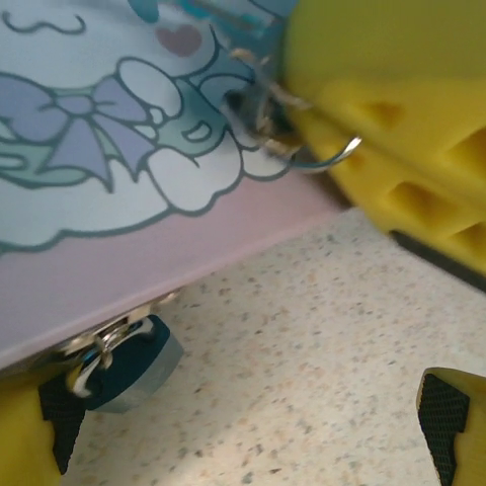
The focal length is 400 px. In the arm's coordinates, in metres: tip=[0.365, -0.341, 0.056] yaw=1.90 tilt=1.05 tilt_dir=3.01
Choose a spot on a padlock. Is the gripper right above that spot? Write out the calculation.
Padlock: pixel (128, 359)
Spot straight below the gripper: (168, 393)
Offset right in the picture ≈ -0.024 m
Offset up in the picture ≈ 0.006 m
Picture right, in the arm's axes = (cos(yaw), sin(yaw)) = (cos(1.90), sin(1.90)) = (-0.323, 0.946)
Picture up, in the arm's axes = (-sin(yaw), cos(yaw)) = (-0.946, -0.323)
Move = offset right * picture right + offset up * picture up = -0.024 * (-0.323, 0.946) + 0.006 * (-0.946, -0.323) = (0.002, -0.025) m
Target = tip + move = (0.365, -0.341) + (0.002, -0.025) = (0.367, -0.366) m
Length of the move = sqrt(0.002^2 + (-0.025)^2) = 0.025 m
Lined up (within 0.02 m)? 0.025 >= 0.02, so no
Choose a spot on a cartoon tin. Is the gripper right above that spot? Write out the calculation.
Cartoon tin: pixel (71, 152)
Spot straight below the gripper: (168, 393)
Offset right in the picture ≈ -0.053 m
Offset up in the picture ≈ 0.024 m
Picture right, in the arm's axes = (cos(yaw), sin(yaw)) = (cos(1.90), sin(1.90)) = (-0.323, 0.946)
Picture up, in the arm's axes = (-sin(yaw), cos(yaw)) = (-0.946, -0.323)
Move = offset right * picture right + offset up * picture up = -0.053 * (-0.323, 0.946) + 0.024 * (-0.946, -0.323) = (-0.006, -0.058) m
Target = tip + move = (0.365, -0.341) + (-0.006, -0.058) = (0.359, -0.399) m
Length of the move = sqrt((-0.006)^2 + (-0.058)^2) = 0.058 m
Lined up (within 0.02 m)? 0.058 >= 0.02, so no
